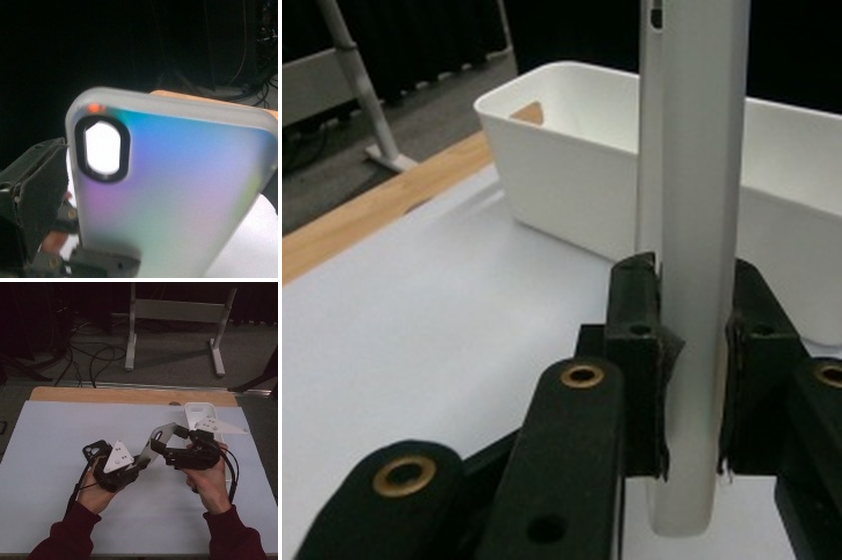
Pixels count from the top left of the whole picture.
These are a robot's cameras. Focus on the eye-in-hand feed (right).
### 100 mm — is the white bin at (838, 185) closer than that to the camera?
no

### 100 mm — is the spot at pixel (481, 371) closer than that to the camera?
no

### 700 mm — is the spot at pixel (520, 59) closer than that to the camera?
no

